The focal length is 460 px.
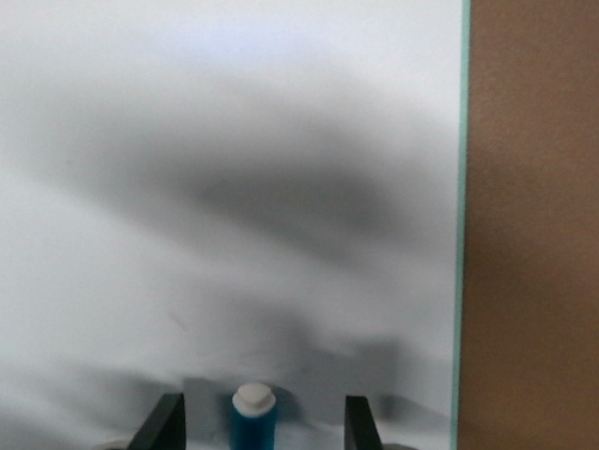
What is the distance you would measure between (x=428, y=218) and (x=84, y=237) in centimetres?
11.5

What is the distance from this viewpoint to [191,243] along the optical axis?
0.15 metres

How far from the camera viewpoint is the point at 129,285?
0.16 meters

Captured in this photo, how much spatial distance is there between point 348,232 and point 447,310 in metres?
0.04

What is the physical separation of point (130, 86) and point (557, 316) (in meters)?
0.16

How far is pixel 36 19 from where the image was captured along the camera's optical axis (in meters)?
0.14

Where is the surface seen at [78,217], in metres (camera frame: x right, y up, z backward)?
(-0.074, 0.002, -0.154)

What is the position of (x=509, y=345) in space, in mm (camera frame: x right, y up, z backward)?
(75, -43, -163)

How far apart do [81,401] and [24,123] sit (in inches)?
3.94

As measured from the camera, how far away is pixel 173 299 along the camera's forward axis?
0.522 ft

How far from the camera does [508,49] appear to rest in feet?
0.47

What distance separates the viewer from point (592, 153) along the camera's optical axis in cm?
14.9

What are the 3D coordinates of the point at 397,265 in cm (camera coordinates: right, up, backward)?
(3.3, -1.4, -15.6)

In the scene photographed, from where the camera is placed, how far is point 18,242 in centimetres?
15.6

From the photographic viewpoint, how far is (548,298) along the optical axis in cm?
15.9

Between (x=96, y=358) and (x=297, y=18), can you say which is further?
(x=96, y=358)

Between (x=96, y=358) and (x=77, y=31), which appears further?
(x=96, y=358)

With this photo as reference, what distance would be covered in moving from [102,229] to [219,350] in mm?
58

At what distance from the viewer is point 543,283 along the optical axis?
15.8cm

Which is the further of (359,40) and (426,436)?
(426,436)

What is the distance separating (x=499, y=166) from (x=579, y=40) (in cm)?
4.3
